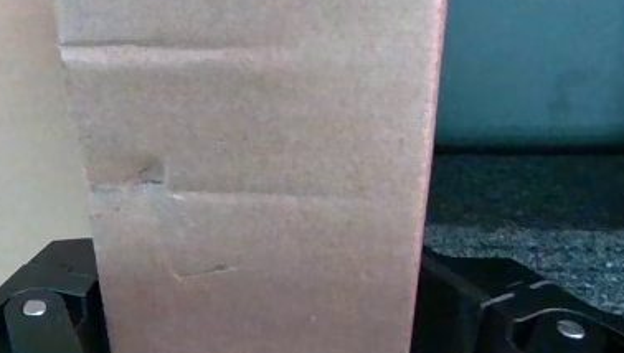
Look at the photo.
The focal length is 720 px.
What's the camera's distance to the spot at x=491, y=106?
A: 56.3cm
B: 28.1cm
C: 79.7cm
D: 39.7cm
D
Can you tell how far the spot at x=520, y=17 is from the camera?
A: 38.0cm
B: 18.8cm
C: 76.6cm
A
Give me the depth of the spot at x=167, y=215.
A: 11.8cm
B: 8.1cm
A
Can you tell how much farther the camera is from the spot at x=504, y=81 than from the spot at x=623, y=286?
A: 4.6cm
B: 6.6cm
B
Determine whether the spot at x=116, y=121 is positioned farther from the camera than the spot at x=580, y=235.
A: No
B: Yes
A
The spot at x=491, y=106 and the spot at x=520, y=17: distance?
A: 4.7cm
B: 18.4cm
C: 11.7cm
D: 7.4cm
A
